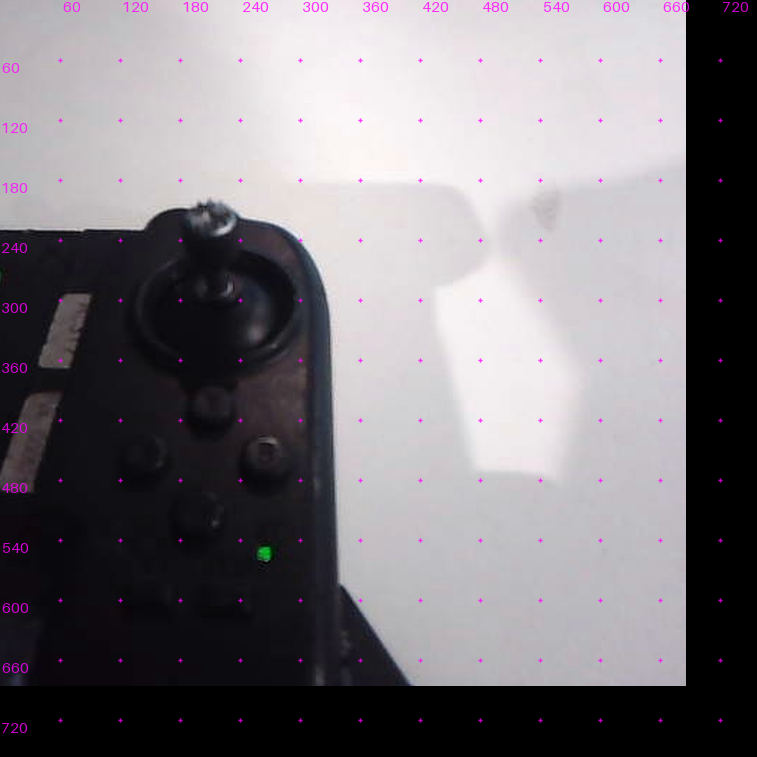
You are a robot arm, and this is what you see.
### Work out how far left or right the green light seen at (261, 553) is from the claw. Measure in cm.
Right 1 centimeter.

